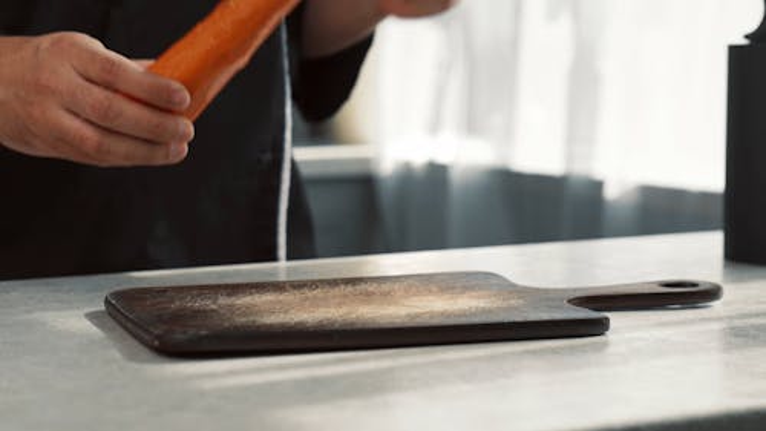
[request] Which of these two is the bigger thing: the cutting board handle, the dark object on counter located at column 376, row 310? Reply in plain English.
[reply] Of the cutting board handle and the dark object on counter located at column 376, row 310, the bigger one in real life is the dark object on counter.
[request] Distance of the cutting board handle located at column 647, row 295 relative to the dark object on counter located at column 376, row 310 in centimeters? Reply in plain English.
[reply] The direct distance between the dark object on counter located at column 376, row 310 and the cutting board handle located at column 647, row 295 works out to 19 cm.
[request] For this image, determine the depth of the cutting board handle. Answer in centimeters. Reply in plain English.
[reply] The cutting board handle lies at roughly 145 cm from the camera.
